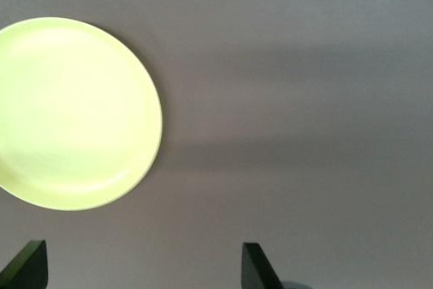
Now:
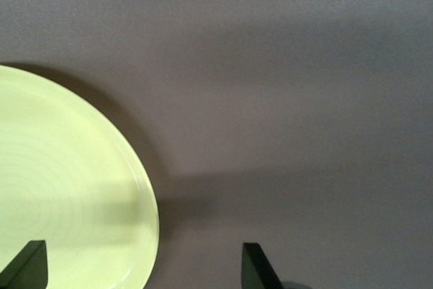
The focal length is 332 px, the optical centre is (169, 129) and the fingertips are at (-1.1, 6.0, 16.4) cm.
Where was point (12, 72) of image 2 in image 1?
[88, 27]
